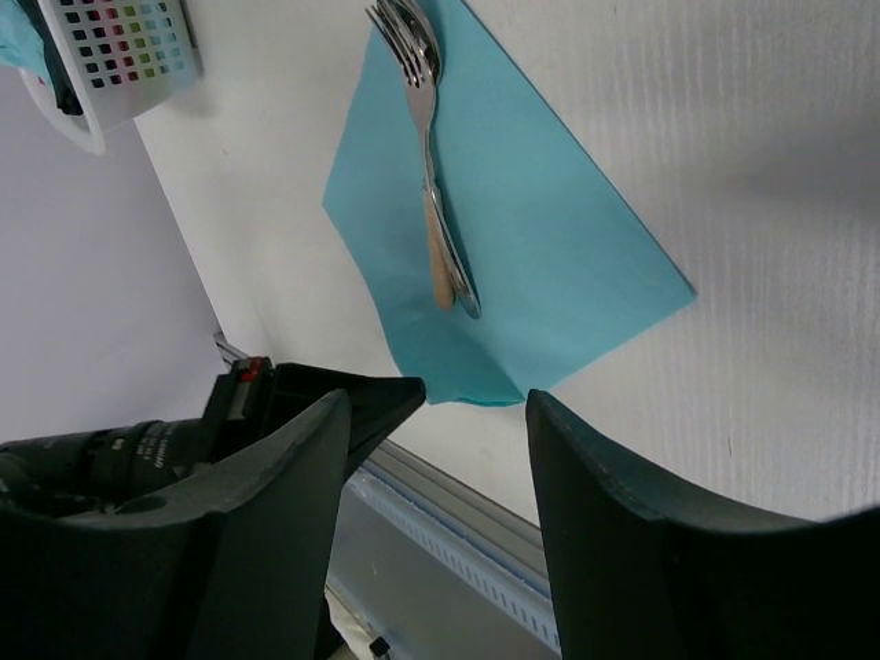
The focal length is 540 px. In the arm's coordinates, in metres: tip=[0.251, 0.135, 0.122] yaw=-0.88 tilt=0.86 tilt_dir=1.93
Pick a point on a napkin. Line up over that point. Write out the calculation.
Napkin: at (550, 234)
Going straight down, the gripper lands at: (653, 265)
Error right in the image ≈ -0.051 m
Error up in the image ≈ -0.006 m (measured parallel to the ground, though from here the point appears above the landing spot)
Image right, in the arm's axes = (cos(yaw), sin(yaw)) = (cos(-0.88), sin(-0.88)) = (0.637, -0.771)
Image up, in the arm's axes = (-sin(yaw), cos(yaw)) = (0.771, 0.637)
Move = error right × image right + error up × image up = -0.051 × (0.637, -0.771) + (-0.006) × (0.771, 0.637) = (-0.037, 0.035) m
Goal = tip + move = (0.251, 0.135) + (-0.037, 0.035) = (0.214, 0.170) m
Length of the move = √((-0.037)² + 0.035²) = 0.051 m
Already lined up (within 0.02 m)? 0.051 ≥ 0.02, so no
